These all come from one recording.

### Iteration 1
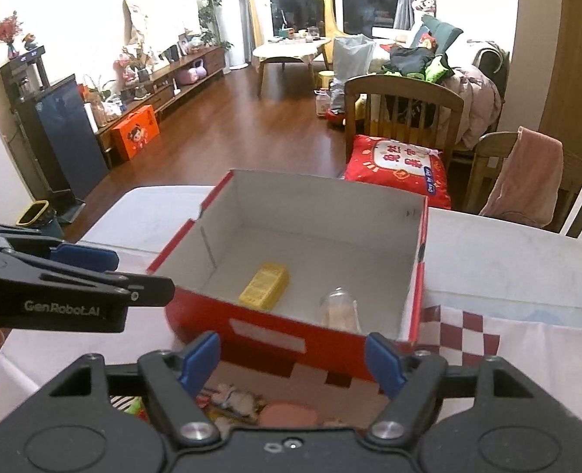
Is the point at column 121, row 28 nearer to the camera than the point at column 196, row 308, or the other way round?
the point at column 196, row 308
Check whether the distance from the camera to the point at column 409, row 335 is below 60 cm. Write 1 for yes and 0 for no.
1
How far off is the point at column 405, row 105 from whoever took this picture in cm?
159.0 cm

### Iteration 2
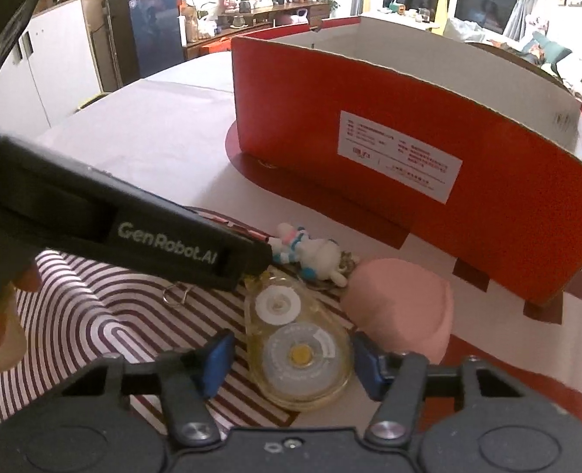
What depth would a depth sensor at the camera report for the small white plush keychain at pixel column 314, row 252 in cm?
18.4 cm

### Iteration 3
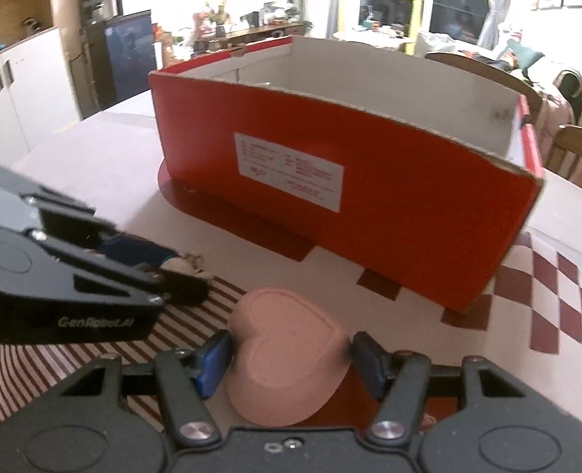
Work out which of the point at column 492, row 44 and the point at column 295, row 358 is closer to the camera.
the point at column 295, row 358
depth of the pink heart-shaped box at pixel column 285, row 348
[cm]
12.6 cm
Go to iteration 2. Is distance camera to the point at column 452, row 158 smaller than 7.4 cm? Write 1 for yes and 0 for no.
0
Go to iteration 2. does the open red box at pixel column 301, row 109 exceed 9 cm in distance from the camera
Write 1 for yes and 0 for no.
1
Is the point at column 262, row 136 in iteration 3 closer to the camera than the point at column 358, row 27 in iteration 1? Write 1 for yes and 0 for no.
1
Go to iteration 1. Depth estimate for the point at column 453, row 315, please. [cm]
36.0 cm
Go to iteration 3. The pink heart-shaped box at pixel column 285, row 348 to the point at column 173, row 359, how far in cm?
5.3 cm
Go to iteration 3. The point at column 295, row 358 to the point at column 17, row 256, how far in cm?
11.3 cm
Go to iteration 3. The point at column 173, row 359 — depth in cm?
8.5 cm
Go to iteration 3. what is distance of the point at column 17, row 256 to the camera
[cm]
8.1 cm
